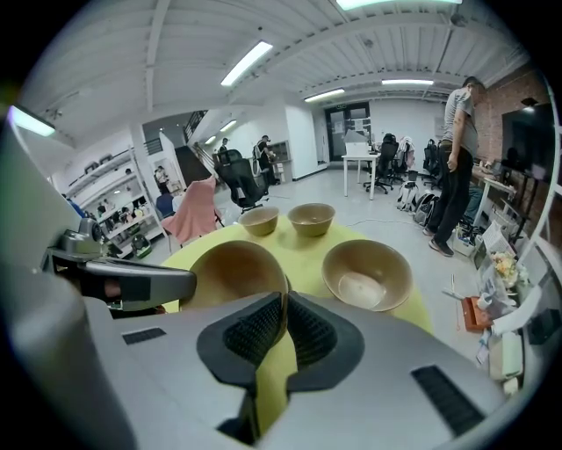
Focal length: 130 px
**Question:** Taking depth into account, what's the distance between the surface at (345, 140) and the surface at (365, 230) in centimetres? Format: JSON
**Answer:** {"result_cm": 158}

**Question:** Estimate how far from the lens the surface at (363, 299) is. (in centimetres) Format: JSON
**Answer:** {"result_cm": 16}

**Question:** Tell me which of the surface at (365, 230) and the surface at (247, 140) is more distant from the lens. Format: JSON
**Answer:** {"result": "surface at (247, 140)"}

